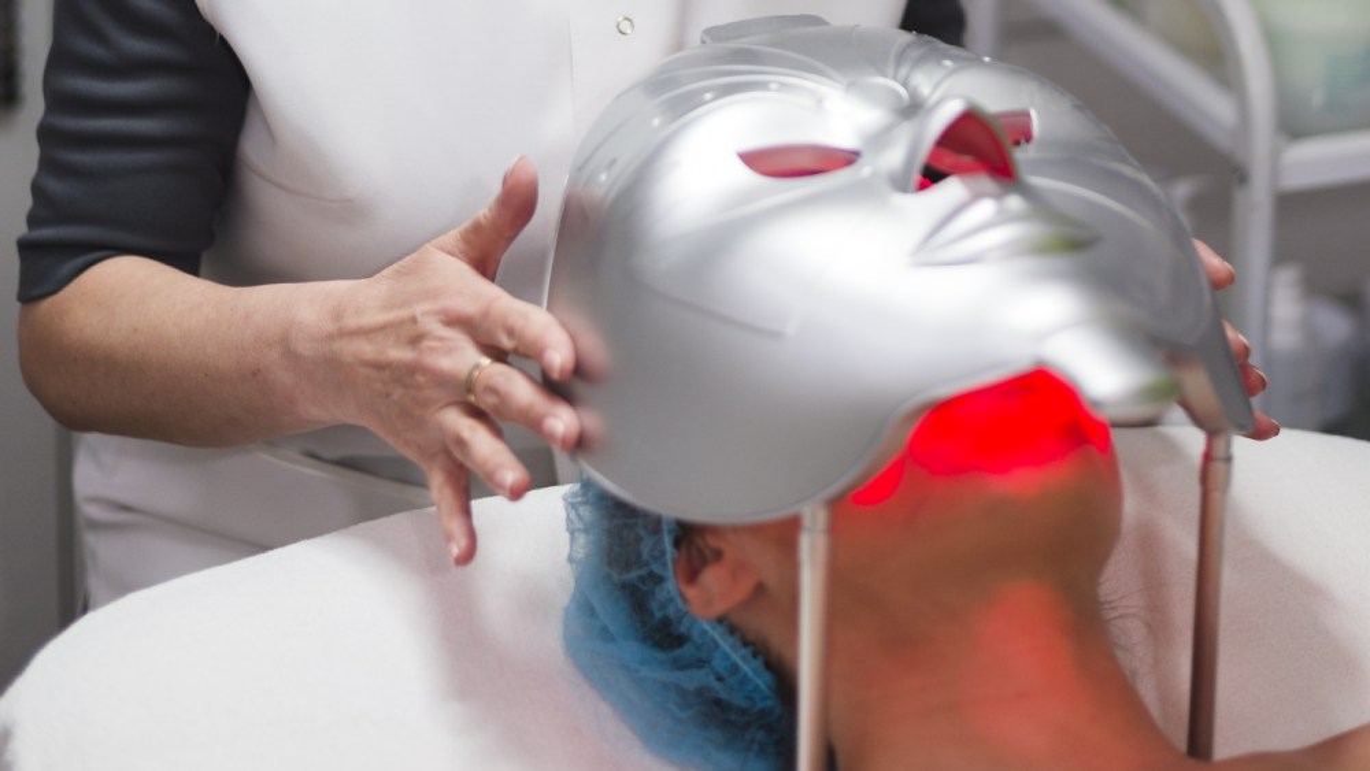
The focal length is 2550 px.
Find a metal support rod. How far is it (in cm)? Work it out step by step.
Location: (1209, 593)
Endpoints: (1198, 757), (1219, 432)
Size in pixels = √((1219 − 1198)² + (757 − 432)²) = 326 px
Real size ≈ 14.8 cm
Distance from the camera = focal length × real size / size in pixels = 2550 × 14.8 / 326 = 115.8 cm
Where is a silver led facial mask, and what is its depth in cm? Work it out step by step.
Location: (855, 263)
Endpoints: (554, 285), (1189, 241)
Size in pixels = √((1189 − 554)² + (285 − 241)²) = 637 px
Real size ≈ 26.7 cm
Distance from the camera = focal length × real size / size in pixels = 2550 × 26.7 / 637 = 106.9 cm
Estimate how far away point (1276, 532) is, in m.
1.41
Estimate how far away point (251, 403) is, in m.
1.34
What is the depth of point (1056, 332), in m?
1.01
